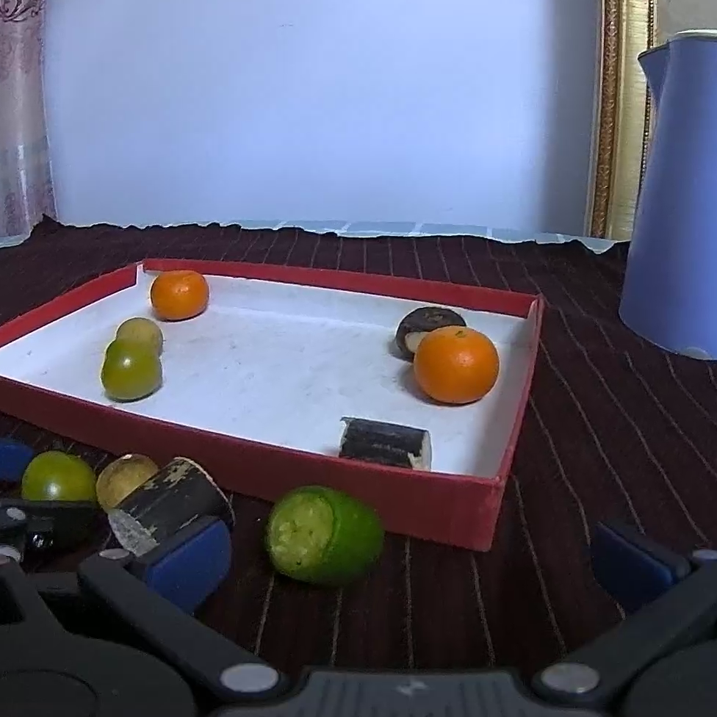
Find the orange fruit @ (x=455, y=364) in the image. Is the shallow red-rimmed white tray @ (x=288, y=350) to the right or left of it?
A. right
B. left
B
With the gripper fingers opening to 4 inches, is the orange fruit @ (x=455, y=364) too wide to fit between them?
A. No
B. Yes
A
